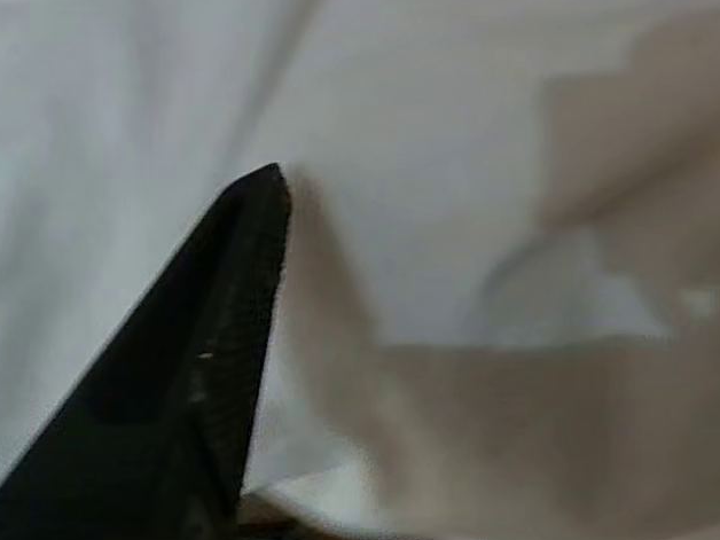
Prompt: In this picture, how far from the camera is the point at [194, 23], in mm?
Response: 174 millimetres.

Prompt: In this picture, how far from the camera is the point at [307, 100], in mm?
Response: 167 millimetres.

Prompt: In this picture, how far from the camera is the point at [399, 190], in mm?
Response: 158 millimetres.

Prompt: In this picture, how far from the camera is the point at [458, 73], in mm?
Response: 157 millimetres.

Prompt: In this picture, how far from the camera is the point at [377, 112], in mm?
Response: 163 millimetres.

